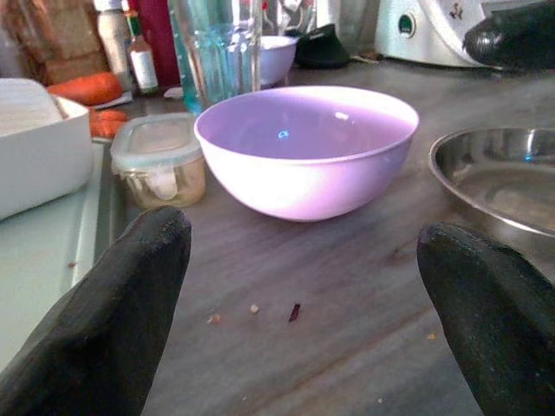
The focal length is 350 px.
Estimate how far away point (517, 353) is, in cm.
6.2
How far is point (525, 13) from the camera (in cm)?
14.0
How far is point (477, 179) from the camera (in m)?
0.247
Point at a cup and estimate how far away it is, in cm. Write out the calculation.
Position in the image: (220, 30)
Opposite edges: (187, 54), (258, 54)
Apparent size = 258 - 187 = 71 px
Physical size ≈ 6.8 cm
Depth = focal length × physical size / apparent size = 350 × 6.8 / 71 = 33.5 cm
